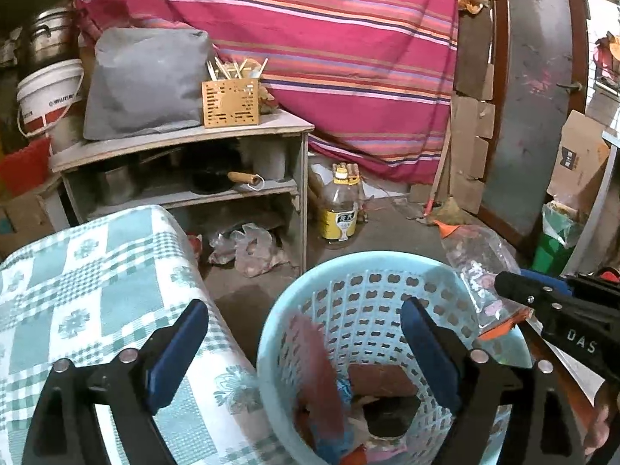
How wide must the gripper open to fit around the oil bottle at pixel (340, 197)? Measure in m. 0.151
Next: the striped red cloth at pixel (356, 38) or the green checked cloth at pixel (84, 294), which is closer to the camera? green checked cloth
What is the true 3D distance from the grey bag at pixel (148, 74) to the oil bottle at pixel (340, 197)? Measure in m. 0.822
